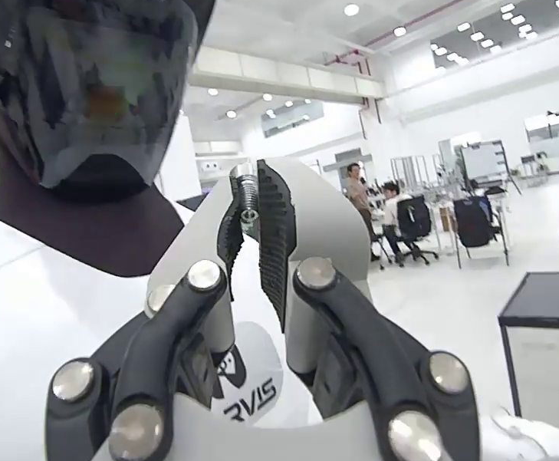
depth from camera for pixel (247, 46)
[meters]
6.074
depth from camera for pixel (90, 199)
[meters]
0.292
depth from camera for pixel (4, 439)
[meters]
0.188
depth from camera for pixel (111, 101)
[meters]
0.258
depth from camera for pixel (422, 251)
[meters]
4.815
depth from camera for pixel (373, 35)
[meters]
6.640
